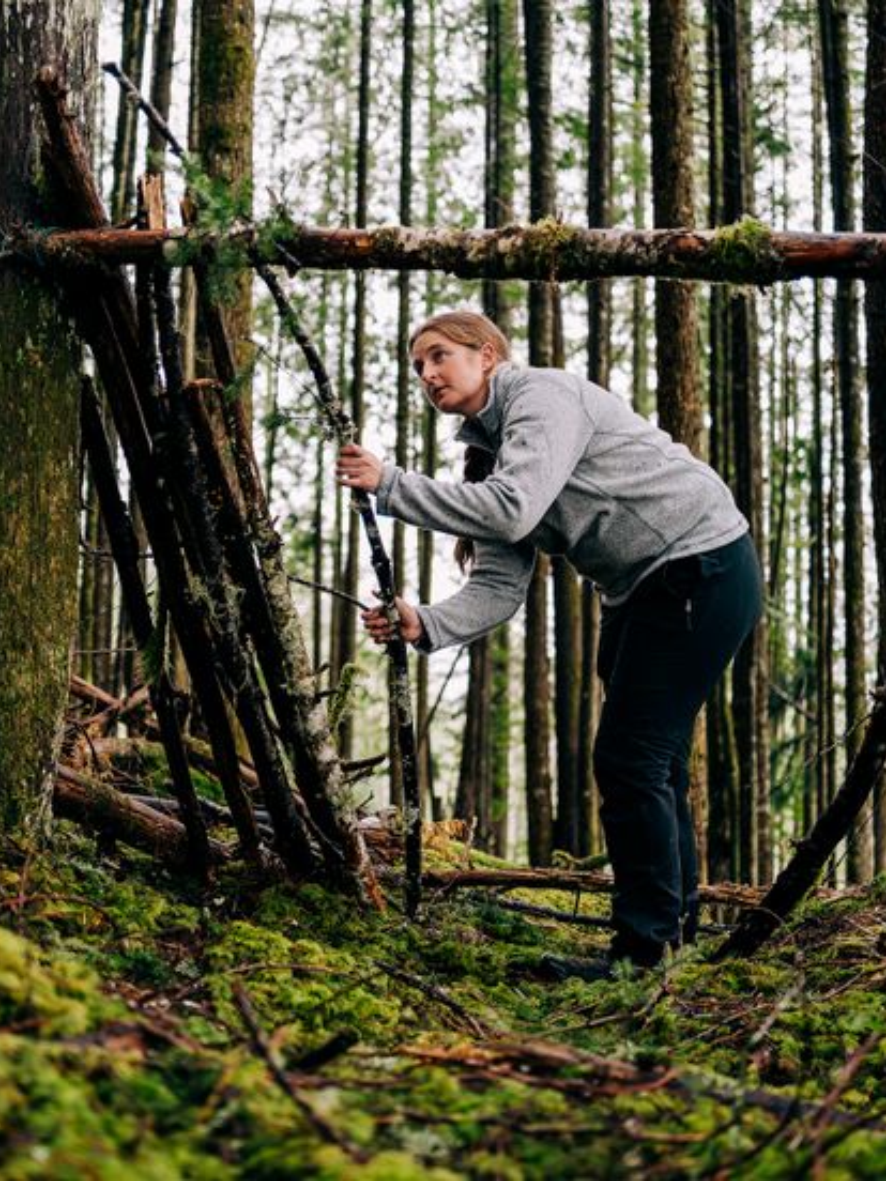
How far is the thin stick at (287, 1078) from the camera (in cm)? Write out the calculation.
Opposite edges: (231, 983), (358, 1161)
Actual span ≈ 30.5 cm
Apparent span = sqrt((358 - 231)^2 + (1161 - 983)^2) = 219 px
Focal length ≈ 1260 px
Depth = focal length * actual span / apparent span = 1260 * 30.5 / 219 = 175.5 cm
